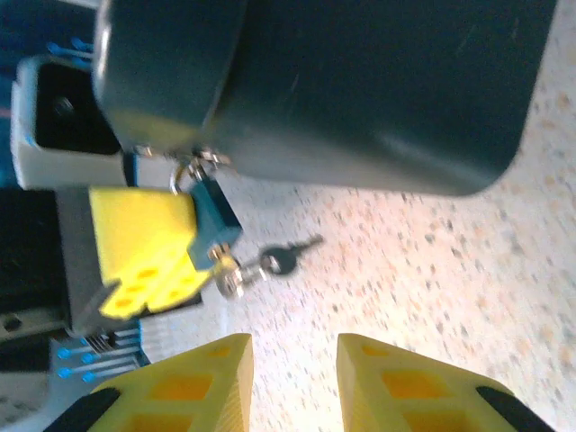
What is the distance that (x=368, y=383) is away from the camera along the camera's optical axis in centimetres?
6.5

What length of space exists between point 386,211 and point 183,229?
8.8 centimetres

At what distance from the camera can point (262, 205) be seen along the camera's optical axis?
0.254m

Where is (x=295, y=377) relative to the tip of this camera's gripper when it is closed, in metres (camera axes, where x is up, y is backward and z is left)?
(-0.065, -0.129, -0.003)

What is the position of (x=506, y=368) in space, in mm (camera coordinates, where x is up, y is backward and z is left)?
(-50, -116, -72)

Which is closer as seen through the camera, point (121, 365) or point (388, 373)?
point (388, 373)

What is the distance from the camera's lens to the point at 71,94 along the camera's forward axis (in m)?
0.163

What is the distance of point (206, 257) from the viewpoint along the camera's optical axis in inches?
4.90

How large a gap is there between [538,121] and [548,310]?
0.189 ft

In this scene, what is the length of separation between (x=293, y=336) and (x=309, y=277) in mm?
43

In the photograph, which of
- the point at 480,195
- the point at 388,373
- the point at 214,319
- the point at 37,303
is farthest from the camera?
the point at 214,319

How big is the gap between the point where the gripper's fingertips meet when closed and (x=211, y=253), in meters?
0.047

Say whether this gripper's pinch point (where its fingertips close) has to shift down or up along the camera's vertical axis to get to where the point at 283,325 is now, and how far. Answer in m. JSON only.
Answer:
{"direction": "down", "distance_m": 0.035}

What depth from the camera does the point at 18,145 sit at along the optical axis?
0.542ft

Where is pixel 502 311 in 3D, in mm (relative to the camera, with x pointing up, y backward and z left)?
(-31, -117, -71)

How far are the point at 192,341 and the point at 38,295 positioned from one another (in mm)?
271

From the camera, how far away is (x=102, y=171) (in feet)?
0.593

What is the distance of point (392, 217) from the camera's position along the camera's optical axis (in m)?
0.155

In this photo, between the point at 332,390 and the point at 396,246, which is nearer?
the point at 396,246

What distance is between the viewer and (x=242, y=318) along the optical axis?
0.938 ft

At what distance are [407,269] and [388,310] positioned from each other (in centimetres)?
2.2

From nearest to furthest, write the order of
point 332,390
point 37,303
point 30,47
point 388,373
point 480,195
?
point 388,373
point 480,195
point 37,303
point 332,390
point 30,47

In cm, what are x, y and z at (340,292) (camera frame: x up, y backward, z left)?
(-3.8, -18.5, -2.7)

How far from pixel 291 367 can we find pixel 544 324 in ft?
0.513

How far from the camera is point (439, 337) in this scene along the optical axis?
5.37 inches

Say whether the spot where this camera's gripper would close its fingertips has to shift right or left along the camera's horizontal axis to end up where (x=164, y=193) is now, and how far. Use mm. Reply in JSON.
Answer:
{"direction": "left", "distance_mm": 45}

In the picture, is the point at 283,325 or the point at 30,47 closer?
the point at 283,325
